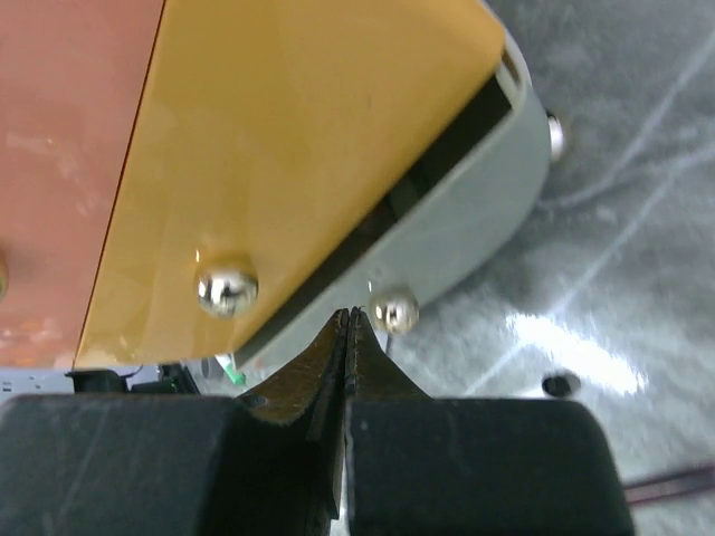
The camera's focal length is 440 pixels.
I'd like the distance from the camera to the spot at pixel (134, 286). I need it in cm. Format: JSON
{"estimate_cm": 16.0}
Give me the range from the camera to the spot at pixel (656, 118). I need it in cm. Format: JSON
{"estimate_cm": 17.2}
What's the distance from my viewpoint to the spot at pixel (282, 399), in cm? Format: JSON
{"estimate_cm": 7.6}
